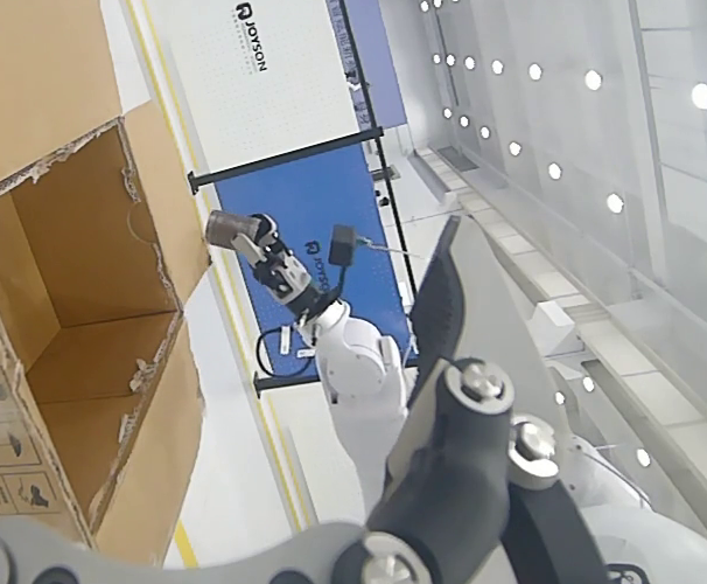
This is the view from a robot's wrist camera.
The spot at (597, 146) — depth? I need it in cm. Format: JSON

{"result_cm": 665.1}

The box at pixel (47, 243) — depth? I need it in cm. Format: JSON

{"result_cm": 55.8}

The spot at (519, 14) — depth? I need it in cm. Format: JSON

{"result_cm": 691.0}

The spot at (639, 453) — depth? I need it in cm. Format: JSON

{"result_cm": 646.3}

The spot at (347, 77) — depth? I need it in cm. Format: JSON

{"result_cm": 306.7}

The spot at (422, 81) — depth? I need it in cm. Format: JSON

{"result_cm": 731.0}

